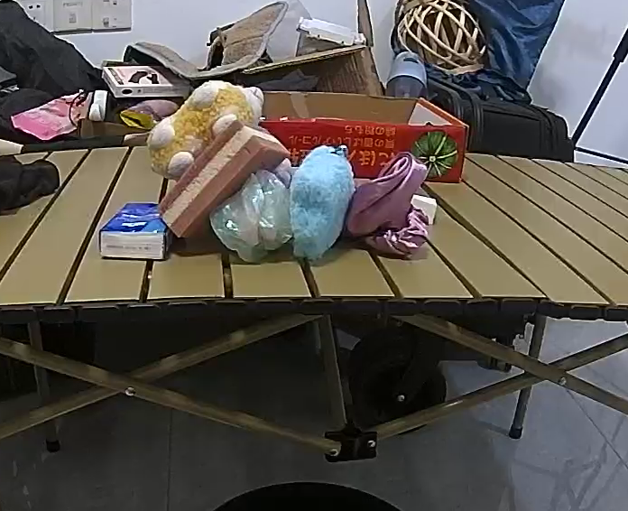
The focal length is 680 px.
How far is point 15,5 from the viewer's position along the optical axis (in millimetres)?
1330

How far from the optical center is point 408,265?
1.811 ft

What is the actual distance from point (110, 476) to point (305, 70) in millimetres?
763

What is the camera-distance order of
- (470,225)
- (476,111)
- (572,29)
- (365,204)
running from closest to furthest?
(365,204)
(470,225)
(476,111)
(572,29)

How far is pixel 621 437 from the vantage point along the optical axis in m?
1.200

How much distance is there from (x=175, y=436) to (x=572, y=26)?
1381 millimetres

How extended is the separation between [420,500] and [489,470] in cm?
15.7

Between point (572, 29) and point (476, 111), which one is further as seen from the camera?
point (572, 29)

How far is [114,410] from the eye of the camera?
1.191 metres

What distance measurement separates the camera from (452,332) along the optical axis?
586 mm

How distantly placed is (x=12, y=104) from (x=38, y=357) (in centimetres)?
74.4

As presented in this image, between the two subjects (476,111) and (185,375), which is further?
(185,375)

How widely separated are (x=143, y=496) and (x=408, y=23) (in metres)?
1.099

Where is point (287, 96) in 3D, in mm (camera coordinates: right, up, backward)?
(-37, 241, -999)

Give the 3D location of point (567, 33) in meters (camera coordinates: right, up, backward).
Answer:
(0.654, 0.594, -1.606)

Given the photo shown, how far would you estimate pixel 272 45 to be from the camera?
4.065 feet

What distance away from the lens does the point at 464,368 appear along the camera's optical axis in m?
1.415

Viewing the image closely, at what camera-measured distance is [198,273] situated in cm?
51.6

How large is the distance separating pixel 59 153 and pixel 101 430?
506 millimetres

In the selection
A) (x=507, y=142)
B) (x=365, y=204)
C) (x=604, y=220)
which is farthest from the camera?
(x=507, y=142)

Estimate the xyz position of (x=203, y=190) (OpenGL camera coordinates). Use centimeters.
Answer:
(-8.5, 5.2, -52.3)

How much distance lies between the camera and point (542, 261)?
1.944 feet

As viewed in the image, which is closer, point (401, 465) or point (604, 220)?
point (604, 220)
